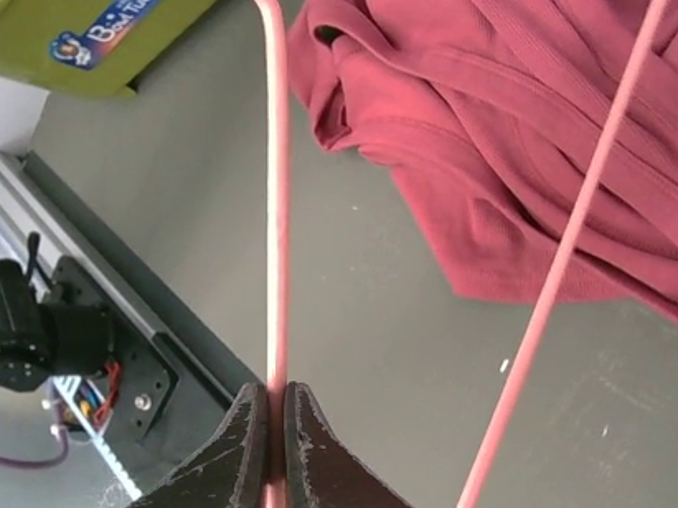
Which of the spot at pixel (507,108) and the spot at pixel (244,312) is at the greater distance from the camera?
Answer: The spot at pixel (244,312).
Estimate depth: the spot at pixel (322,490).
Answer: Approx. 0.084 metres.
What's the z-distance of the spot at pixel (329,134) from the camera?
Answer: Approx. 0.439 metres.
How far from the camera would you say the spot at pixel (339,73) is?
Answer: Approx. 0.407 metres.
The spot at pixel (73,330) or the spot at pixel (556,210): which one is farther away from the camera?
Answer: The spot at pixel (73,330).
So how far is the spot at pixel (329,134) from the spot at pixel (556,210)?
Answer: Approx. 0.169 metres.
